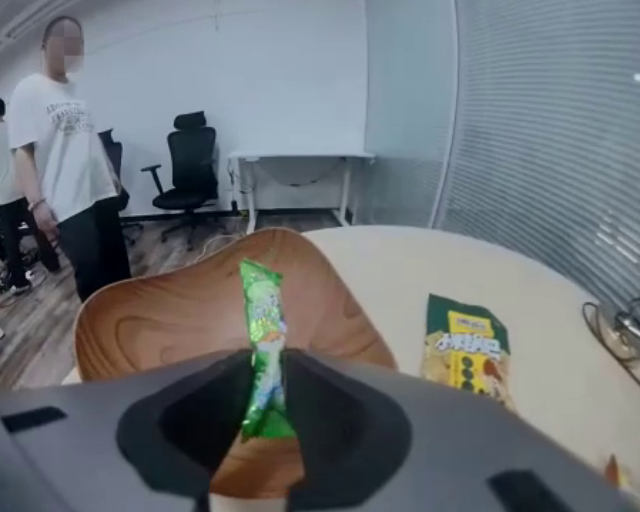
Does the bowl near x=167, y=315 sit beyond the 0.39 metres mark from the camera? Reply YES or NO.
NO

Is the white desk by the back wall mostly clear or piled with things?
The top of the white desk looks mostly clear.

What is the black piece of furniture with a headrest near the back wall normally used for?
It is a chair, normally used for sitting on while working at a desk.

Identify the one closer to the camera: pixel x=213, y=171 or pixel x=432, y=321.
pixel x=432, y=321

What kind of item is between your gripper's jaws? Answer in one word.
Packet

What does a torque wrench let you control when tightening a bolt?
How much twisting force is applied

